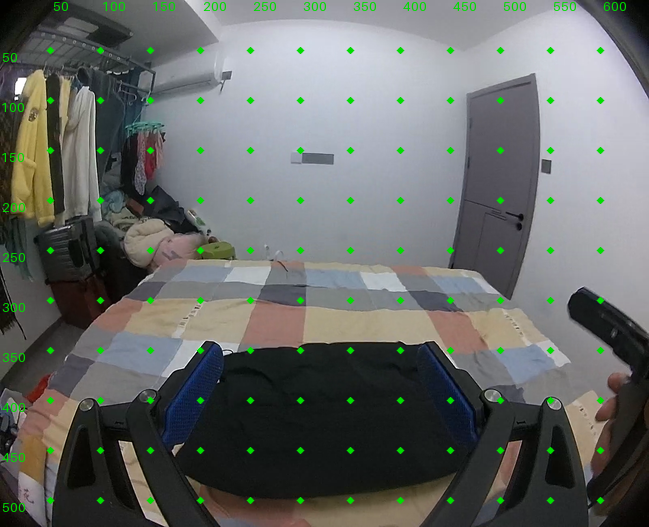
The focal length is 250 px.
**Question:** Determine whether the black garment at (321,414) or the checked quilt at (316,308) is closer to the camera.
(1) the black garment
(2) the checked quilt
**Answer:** (1)

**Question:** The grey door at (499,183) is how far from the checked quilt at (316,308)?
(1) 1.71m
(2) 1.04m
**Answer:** (1)

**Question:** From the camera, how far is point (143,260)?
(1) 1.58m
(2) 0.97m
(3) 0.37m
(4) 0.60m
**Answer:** (1)

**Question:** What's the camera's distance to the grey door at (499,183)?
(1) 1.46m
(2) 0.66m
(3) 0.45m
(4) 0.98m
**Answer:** (1)

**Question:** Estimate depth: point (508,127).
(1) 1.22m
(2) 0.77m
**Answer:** (1)

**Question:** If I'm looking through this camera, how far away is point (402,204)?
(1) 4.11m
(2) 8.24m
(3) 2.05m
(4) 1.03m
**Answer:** (3)

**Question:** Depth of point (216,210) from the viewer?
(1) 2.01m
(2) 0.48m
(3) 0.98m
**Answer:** (1)

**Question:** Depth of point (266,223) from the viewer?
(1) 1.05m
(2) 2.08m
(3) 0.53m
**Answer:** (2)

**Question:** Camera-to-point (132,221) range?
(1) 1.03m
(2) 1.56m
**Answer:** (2)

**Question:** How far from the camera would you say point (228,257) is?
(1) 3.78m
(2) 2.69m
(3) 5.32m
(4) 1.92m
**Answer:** (4)

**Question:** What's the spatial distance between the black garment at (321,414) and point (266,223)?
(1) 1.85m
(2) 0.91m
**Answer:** (1)

